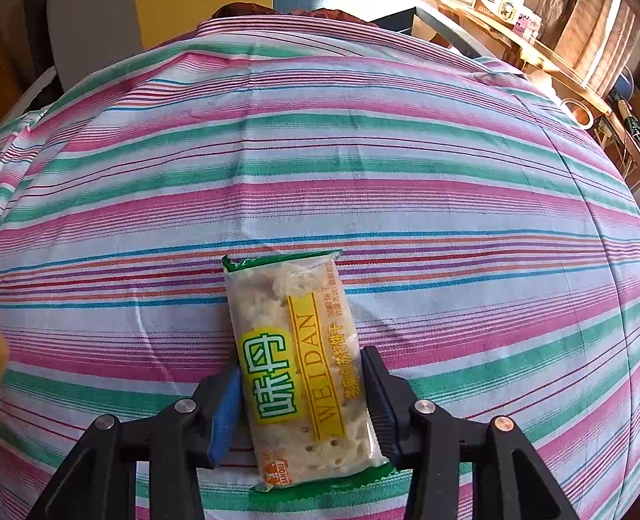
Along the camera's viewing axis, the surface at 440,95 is 0.22 m out.
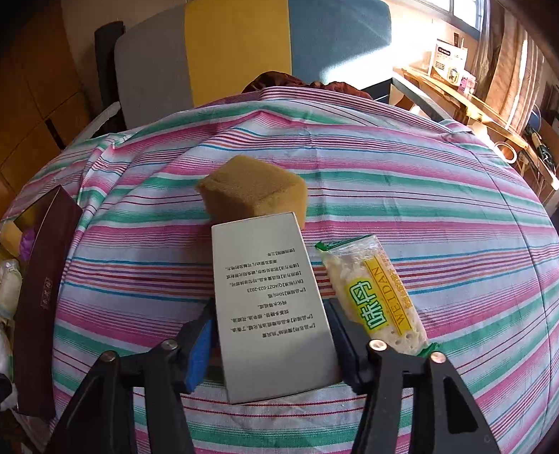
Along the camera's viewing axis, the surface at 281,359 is 0.08 m out.
